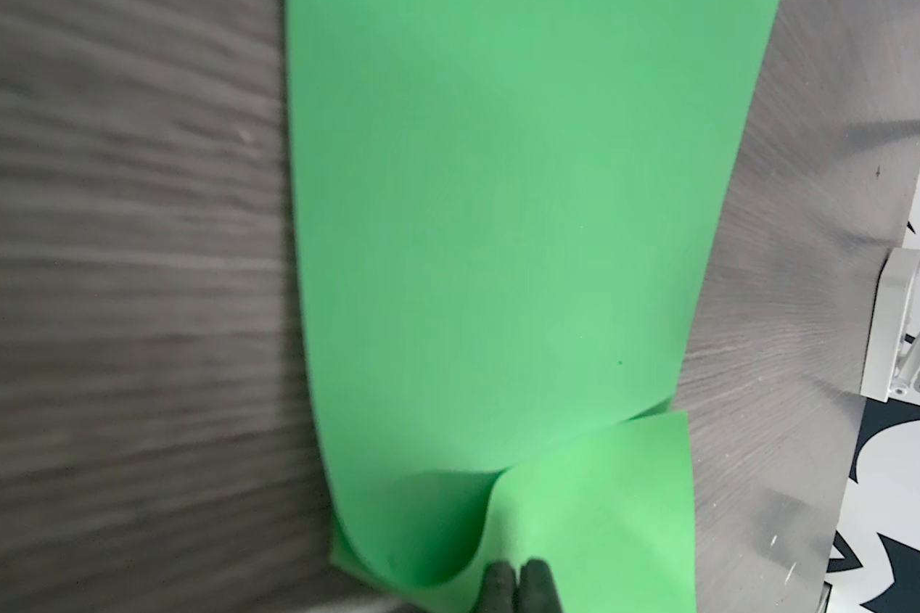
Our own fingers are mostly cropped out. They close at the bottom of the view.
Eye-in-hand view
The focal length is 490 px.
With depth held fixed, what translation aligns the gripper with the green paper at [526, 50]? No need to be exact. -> 3 mm to the right, then 88 mm up
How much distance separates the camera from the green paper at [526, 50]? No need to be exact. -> 70 mm
